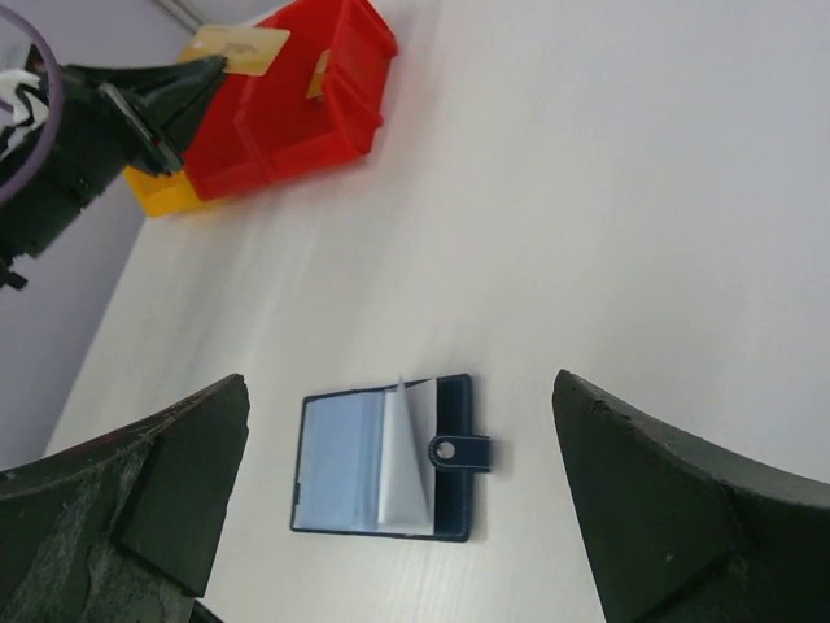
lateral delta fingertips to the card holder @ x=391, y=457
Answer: Left 1.2 cm
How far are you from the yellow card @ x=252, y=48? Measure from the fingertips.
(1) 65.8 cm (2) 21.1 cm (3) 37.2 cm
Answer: 3
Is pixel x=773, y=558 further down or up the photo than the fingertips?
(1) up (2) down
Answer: 2
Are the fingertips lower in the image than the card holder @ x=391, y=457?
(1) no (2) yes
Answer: 1
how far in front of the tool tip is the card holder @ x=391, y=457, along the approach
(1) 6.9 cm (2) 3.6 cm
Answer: 1
